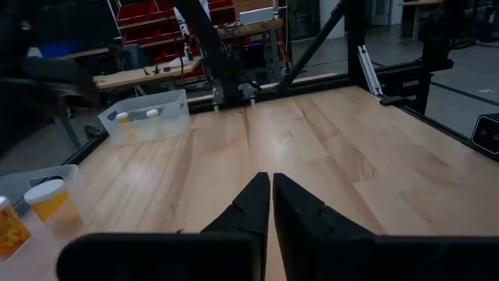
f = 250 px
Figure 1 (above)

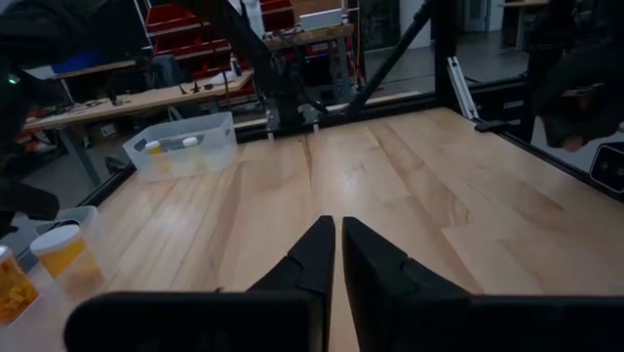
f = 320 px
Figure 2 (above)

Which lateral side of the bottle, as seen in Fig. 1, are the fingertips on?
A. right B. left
A. right
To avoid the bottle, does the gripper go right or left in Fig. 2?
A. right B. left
A. right
